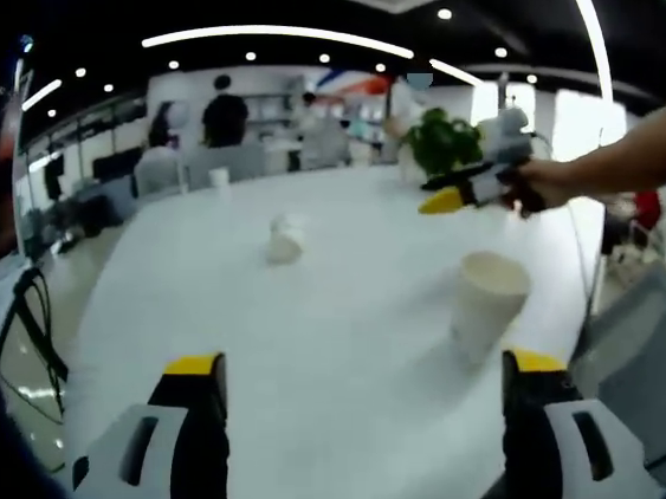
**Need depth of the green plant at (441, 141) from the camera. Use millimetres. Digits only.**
684

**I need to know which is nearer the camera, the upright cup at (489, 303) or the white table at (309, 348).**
upright cup

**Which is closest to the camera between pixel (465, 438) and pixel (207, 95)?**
pixel (465, 438)

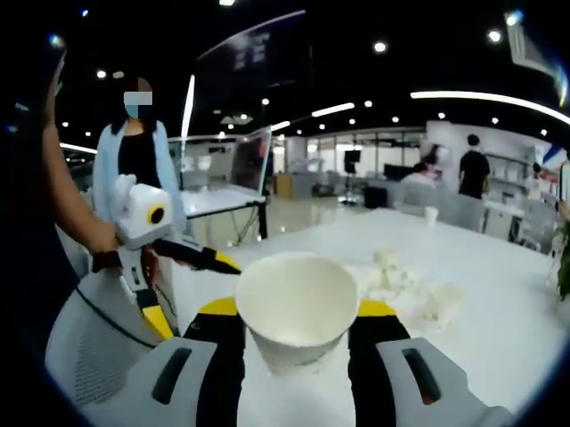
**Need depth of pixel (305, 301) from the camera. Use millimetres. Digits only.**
91

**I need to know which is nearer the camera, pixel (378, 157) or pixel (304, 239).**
pixel (304, 239)

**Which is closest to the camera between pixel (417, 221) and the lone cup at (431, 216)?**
lone cup at (431, 216)

